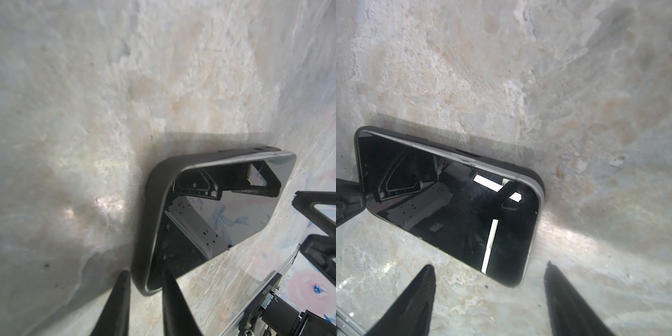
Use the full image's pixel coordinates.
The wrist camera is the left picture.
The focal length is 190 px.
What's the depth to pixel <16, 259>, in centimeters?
5.5cm.
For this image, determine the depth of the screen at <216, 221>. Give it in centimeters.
That's 12.3cm.
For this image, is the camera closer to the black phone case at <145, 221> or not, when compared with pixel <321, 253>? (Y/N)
Y
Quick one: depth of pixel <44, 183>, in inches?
Roughly 2.2in.
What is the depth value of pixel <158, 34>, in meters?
The depth is 0.068m.
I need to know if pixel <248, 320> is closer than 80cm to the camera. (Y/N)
Y
